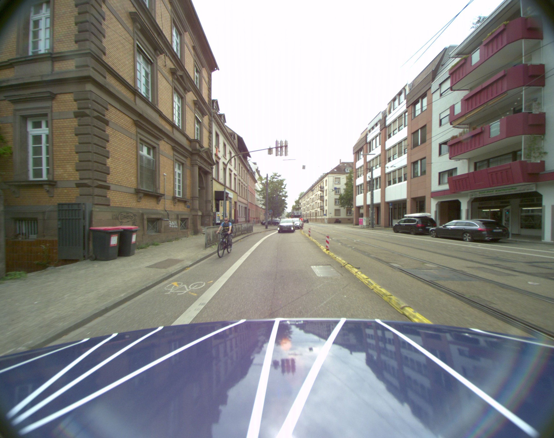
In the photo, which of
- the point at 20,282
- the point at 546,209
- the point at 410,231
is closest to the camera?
the point at 20,282

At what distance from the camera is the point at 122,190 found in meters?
7.82

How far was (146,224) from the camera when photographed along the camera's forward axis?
914 centimetres

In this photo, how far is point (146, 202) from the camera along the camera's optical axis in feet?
30.3

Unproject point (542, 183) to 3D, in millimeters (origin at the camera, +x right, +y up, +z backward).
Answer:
(15200, 2139, -11161)

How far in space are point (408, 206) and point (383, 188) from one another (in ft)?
20.7

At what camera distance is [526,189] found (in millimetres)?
11817

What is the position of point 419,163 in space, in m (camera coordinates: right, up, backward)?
(15.41, 6.27, -21.24)

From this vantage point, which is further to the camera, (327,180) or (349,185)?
(327,180)

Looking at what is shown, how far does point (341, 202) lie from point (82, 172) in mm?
52573

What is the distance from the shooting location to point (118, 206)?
7639mm

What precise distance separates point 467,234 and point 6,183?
23003 mm

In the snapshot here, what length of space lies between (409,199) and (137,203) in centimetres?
2587

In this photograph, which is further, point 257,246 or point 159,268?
point 257,246

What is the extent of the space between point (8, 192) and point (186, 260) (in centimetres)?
634

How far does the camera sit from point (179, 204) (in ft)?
40.2

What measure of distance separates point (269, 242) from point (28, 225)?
10913 millimetres

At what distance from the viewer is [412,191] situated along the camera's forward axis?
22.2 metres

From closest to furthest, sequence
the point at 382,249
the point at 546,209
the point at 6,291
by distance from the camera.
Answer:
the point at 6,291
the point at 382,249
the point at 546,209

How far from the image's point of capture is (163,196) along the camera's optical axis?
34.5 feet

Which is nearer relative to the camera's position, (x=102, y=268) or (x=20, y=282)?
(x=20, y=282)

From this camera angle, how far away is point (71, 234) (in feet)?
19.9

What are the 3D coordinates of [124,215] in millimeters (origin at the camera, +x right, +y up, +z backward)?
(-6114, 247, -7744)
